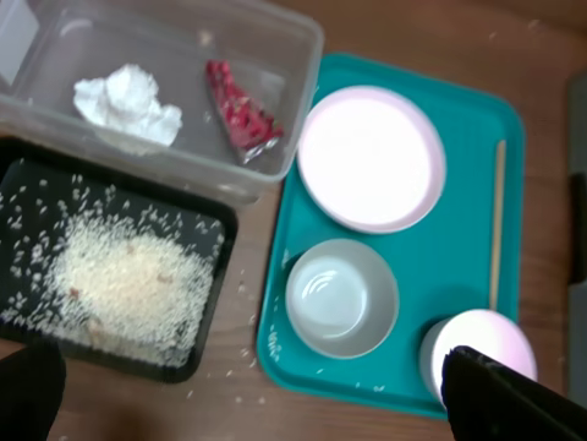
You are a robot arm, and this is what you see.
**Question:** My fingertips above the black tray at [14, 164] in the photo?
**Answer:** No

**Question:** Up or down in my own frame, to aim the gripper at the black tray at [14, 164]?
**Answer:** Down

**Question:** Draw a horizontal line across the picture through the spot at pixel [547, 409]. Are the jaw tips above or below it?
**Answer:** Above

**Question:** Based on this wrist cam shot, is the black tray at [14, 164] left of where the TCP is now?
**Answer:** Yes

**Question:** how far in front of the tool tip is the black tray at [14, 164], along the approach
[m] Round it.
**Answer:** About 0.34 meters

